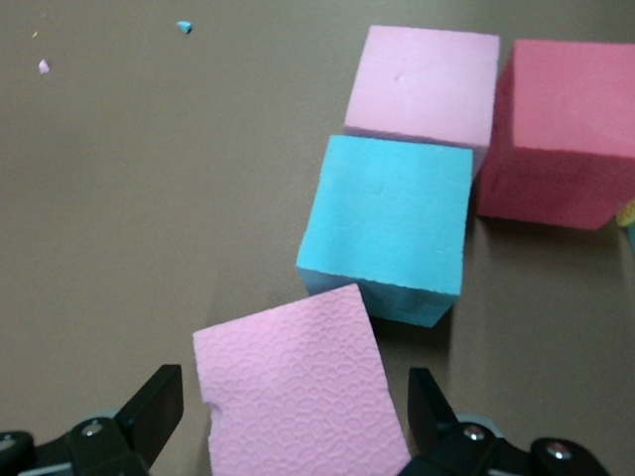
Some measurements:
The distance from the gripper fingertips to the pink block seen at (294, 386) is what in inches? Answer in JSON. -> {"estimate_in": 1.8}
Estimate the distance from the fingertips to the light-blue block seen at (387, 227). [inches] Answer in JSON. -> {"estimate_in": 3.1}
